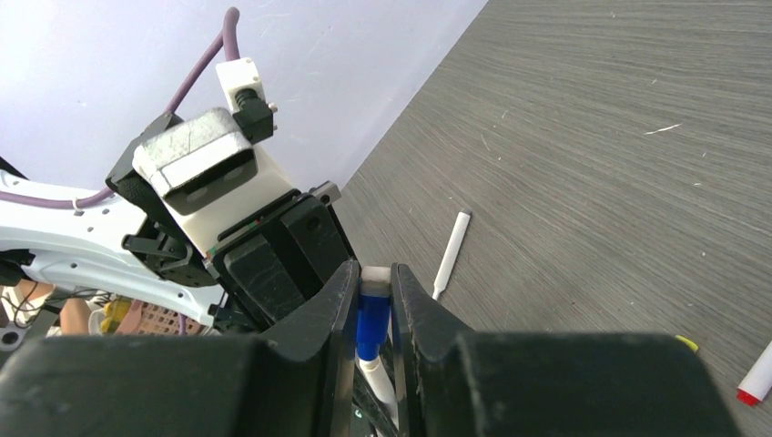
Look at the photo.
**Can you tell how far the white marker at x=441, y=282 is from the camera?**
It's about 410 mm away.

